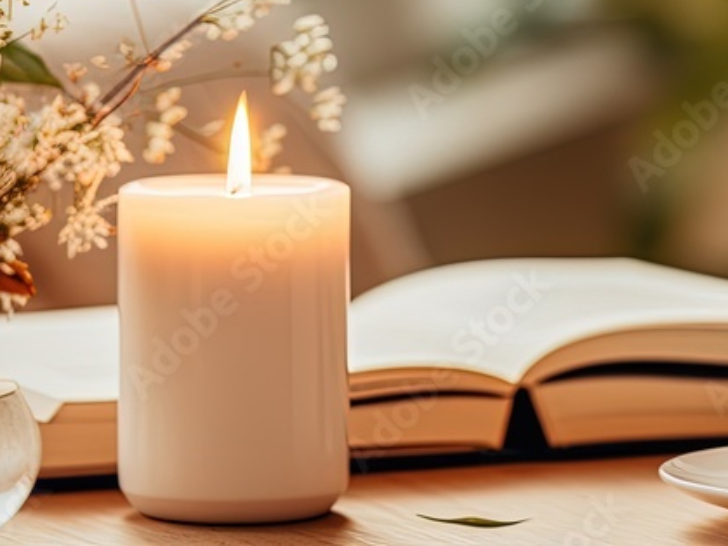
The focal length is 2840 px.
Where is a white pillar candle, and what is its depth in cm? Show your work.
Position in the image: (233, 346)
Endpoints: (233, 520), (240, 127)
Size in the image = √((240 − 233)² + (520 − 127)²) = 393 px
Real size ≈ 11.9 cm
Depth = focal length × real size ÷ size in the image = 2840 × 11.9 ÷ 393 = 86.0 cm
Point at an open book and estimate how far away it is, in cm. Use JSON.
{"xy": [456, 357], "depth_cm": 97.6}
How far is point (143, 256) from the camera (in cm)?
86.5
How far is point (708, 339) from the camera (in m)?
0.997
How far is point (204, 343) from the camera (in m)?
0.856
